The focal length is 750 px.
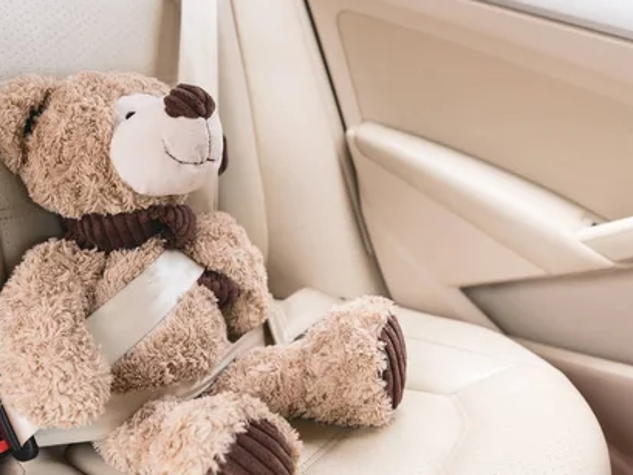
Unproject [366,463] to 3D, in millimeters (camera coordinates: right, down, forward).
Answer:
(60, 277, 922)

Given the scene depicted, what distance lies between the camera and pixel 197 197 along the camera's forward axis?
1.20 meters

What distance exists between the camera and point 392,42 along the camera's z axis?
1.38m

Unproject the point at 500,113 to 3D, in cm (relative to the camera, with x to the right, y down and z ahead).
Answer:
(31, -21, 129)

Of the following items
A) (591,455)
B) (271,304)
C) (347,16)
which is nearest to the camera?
(591,455)

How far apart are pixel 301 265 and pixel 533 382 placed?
0.49m

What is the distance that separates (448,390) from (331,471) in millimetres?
251

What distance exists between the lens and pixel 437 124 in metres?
1.39

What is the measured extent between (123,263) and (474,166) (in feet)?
2.20

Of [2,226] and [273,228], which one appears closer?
[2,226]

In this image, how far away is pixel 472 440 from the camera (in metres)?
0.97

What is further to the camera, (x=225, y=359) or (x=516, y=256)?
(x=516, y=256)

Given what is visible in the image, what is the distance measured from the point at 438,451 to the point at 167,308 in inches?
15.3

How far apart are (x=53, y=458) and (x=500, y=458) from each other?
0.58 metres

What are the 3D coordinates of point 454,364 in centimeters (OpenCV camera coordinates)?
(21, 19, 115)

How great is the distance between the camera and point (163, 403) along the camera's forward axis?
0.93m

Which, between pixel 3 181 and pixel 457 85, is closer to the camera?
pixel 3 181

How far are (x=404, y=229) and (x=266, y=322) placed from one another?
0.36 m

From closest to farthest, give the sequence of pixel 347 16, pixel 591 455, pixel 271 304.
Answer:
pixel 591 455, pixel 271 304, pixel 347 16

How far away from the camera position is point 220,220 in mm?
1122

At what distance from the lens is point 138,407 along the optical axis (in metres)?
0.95

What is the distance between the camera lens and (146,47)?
3.91 ft

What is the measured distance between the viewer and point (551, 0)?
1.19 m
